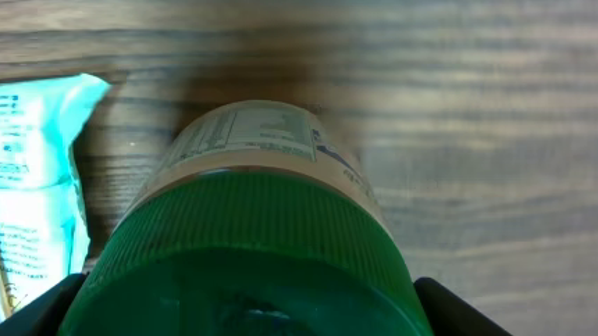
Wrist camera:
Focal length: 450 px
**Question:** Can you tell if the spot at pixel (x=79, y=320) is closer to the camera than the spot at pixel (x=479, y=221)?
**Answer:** Yes.

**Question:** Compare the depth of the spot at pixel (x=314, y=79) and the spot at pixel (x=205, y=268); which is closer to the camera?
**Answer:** The spot at pixel (x=205, y=268).

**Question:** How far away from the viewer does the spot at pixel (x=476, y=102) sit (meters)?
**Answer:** Approximately 0.145 meters.

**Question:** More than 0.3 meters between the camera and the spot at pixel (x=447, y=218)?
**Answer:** No.

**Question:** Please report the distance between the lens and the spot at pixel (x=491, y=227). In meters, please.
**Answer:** Approximately 0.161 meters.

